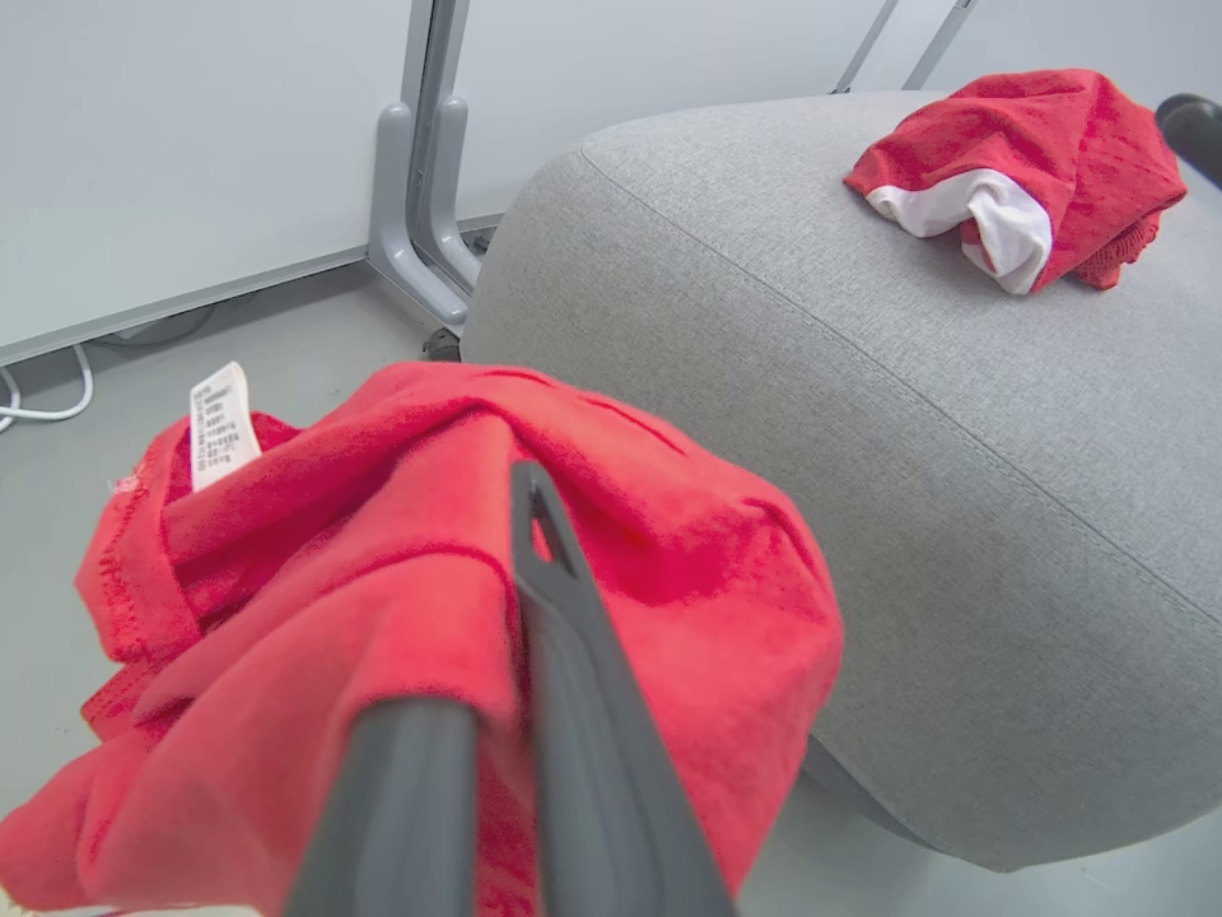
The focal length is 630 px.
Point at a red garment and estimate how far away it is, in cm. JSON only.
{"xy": [1030, 161], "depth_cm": 32.8}
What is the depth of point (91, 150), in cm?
46.7
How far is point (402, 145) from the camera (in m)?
0.665
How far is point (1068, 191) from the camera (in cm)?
31.8
